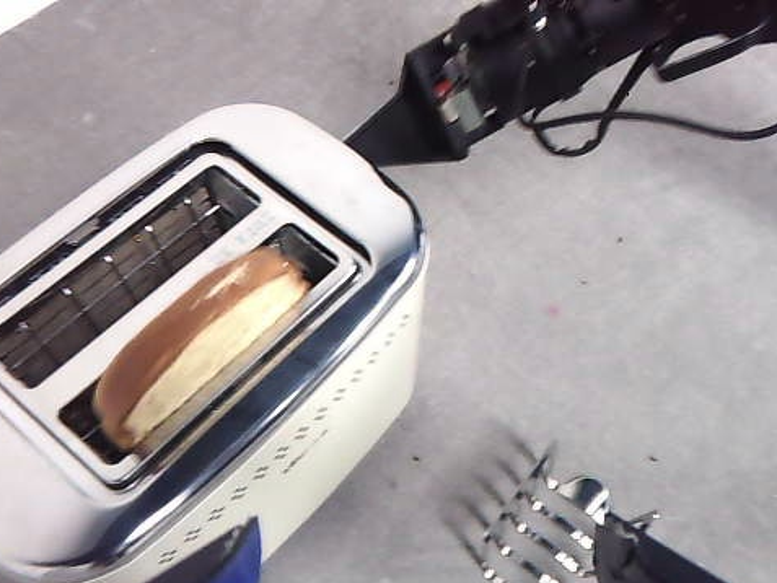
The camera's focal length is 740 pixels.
Q: To place the bread at the toaster, which direction across the image would it travel, left or right?
A: Left
Q: Up or down: where is the toaster in the image relative to the bread?
A: Down
Q: Does a forward translation of 7 cm carry the gripper's fingertips past the point level with the toaster? Reply YES or NO.
A: NO
